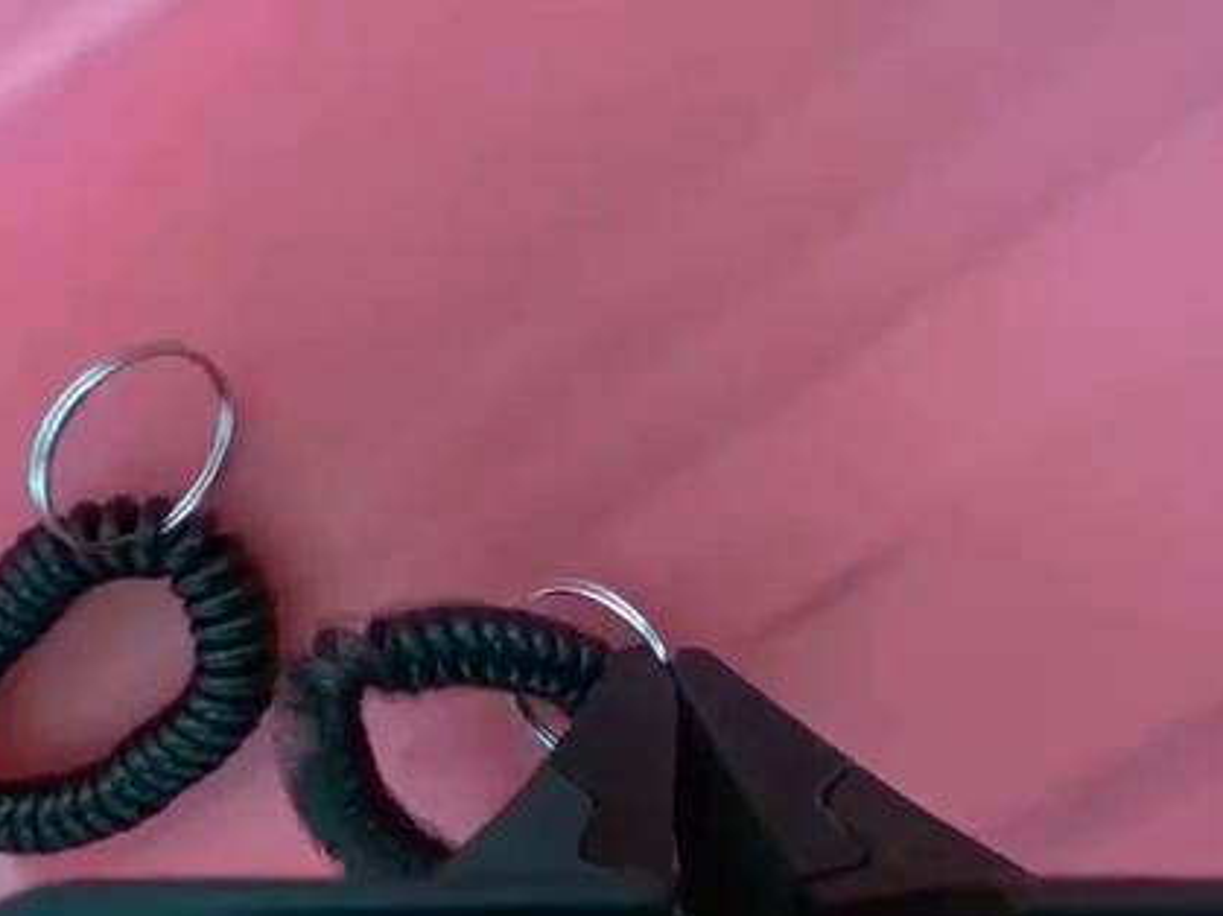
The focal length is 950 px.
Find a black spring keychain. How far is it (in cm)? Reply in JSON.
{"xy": [126, 538], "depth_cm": 11.0}
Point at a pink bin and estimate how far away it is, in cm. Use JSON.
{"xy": [912, 325], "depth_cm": 10.4}
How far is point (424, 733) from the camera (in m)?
0.117
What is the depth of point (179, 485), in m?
0.114
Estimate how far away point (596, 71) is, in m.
0.099
